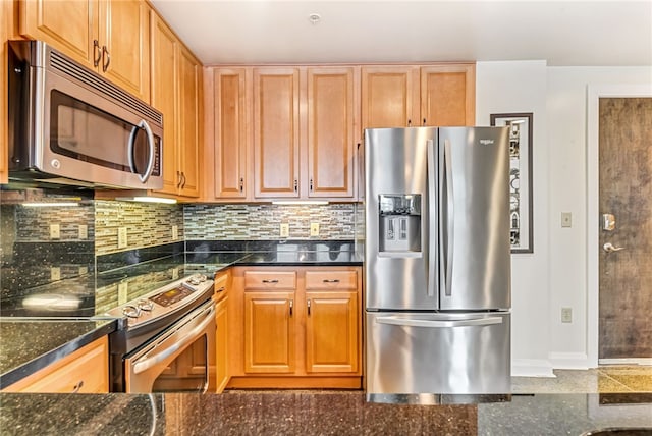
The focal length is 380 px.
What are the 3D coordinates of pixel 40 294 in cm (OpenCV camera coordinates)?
(-116, 31, 152)

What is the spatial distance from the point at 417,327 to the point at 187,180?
1761 mm

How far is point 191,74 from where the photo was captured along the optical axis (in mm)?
2615

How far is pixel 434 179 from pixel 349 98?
1016 mm

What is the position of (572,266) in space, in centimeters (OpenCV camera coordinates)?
(194, 38, 297)

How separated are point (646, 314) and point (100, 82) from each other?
13.1 feet

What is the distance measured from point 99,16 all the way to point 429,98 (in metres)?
2.09

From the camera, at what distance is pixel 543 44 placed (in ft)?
8.16

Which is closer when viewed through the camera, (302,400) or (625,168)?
(302,400)

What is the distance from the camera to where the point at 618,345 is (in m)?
3.03

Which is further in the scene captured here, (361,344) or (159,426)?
(361,344)

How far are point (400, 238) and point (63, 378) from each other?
1.74m

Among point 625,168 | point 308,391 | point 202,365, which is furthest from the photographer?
point 625,168

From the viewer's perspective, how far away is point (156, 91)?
210cm

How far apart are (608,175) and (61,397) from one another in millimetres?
3661

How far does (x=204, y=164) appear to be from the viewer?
2824mm

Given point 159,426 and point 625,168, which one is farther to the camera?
point 625,168

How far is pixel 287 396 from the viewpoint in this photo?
612mm

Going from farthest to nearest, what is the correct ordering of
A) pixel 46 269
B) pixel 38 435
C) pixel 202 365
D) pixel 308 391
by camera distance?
pixel 308 391
pixel 202 365
pixel 46 269
pixel 38 435

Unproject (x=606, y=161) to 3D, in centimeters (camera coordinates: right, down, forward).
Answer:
(224, -45, 301)

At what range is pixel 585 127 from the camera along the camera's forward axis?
116 inches

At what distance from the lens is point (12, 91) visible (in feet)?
3.71

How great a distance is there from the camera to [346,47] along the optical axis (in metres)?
2.50
